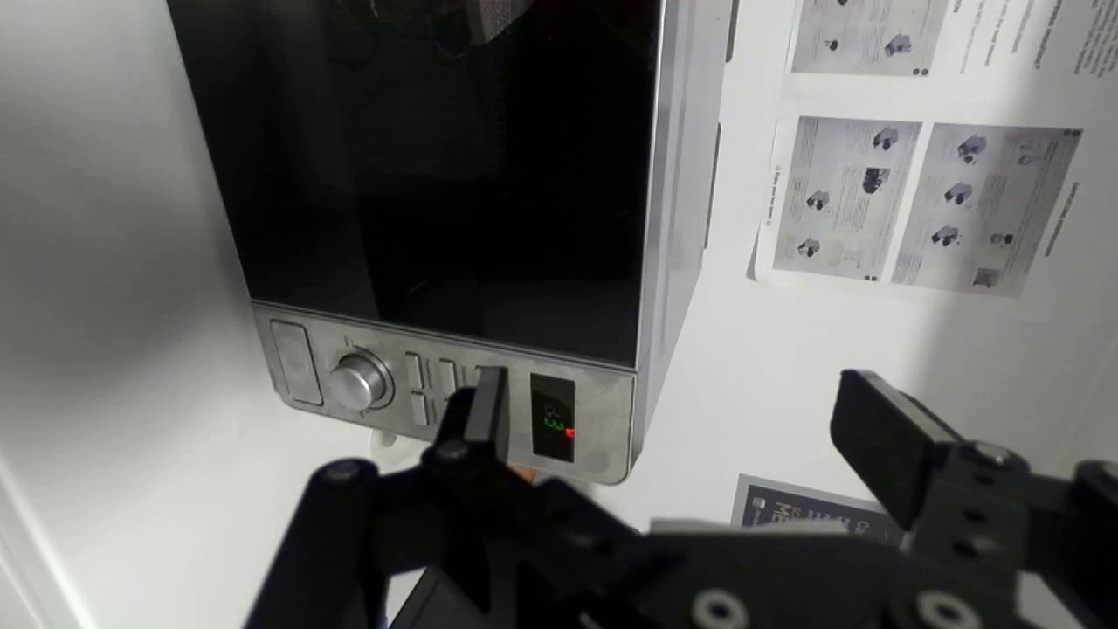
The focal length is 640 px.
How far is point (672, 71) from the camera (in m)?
0.24
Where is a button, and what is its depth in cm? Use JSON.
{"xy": [413, 363], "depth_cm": 34.1}
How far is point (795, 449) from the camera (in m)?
0.80
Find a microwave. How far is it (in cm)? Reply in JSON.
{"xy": [464, 142], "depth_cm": 27.9}
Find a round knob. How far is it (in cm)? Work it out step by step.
Pixel: (355, 381)
Edge pixels: (336, 366), (377, 399)
Size in pixels = sqrt((377 - 336)**2 + (399 - 366)**2) = 53 px
Real size ~ 3.0 cm
Depth = focal length * real size / size in pixels = 640 * 3.0 / 53 = 36.2 cm
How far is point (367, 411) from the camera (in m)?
0.37
